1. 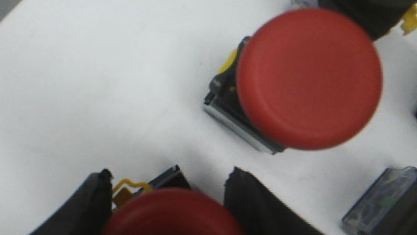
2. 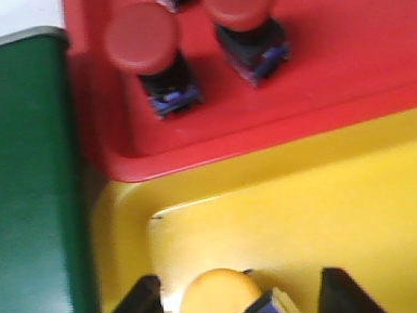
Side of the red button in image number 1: right.
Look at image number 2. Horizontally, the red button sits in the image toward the left.
